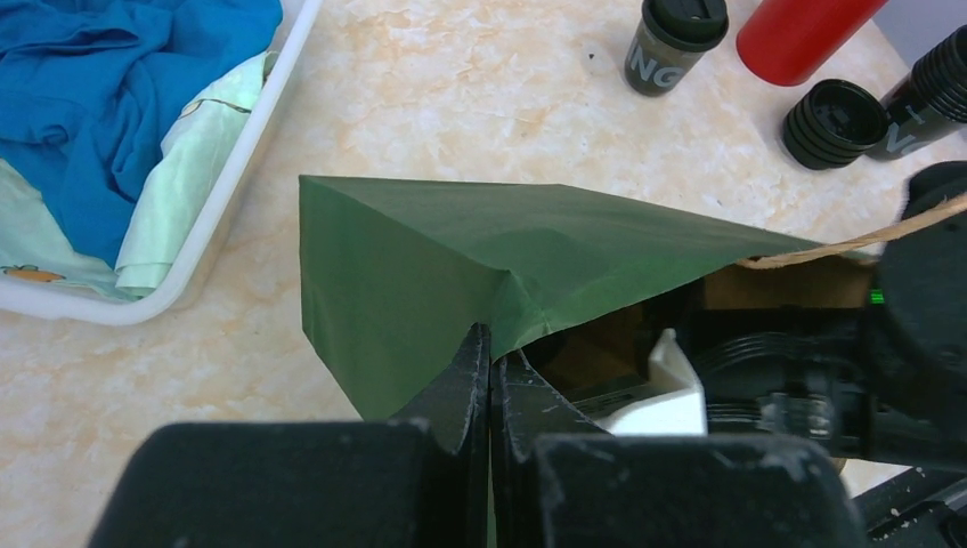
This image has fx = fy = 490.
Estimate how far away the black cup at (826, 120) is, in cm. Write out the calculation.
Physical size: about 8.8 cm
Edges: (803, 97), (861, 155)
Apparent size = sqrt((861 - 803)^2 + (155 - 97)^2) = 82 px
Depth = focal length * physical size / apparent size = 490 * 8.8 / 82 = 52.6 cm
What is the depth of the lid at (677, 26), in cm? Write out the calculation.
Physical size: about 7.9 cm
Edges: (648, 26), (728, 26)
Apparent size = 728 - 648 = 80 px
Depth = focal length * physical size / apparent size = 490 * 7.9 / 80 = 48.4 cm
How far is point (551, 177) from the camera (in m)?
0.511
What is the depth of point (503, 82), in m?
0.549
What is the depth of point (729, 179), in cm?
54.5
